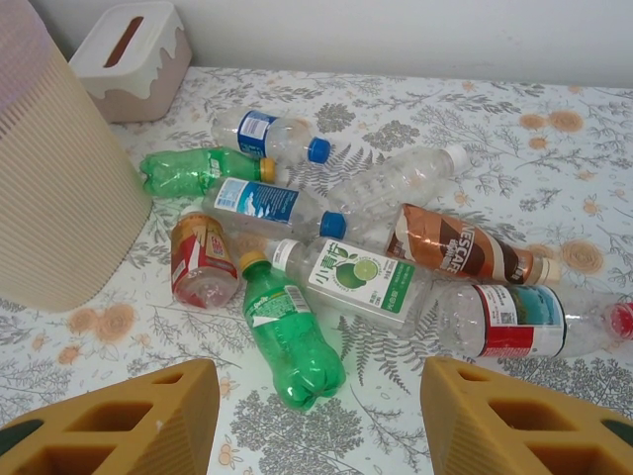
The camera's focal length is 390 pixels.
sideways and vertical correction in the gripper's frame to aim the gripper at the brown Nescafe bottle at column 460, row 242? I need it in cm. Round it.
The sideways and vertical offset from the gripper's axis to the brown Nescafe bottle at column 460, row 242 is 13 cm right and 10 cm down.
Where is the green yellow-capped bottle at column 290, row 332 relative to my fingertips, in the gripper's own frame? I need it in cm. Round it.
Go 2 cm left, 15 cm down and 20 cm forward.
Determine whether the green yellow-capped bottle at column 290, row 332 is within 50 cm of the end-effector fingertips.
yes
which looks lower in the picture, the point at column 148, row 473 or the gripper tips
In the picture, the point at column 148, row 473 appears lower than the gripper tips.
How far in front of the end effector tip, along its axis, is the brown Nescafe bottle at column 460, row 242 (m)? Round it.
About 0.26 m along the axis.
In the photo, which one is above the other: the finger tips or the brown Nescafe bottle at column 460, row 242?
In the photo, the brown Nescafe bottle at column 460, row 242 is above the finger tips.
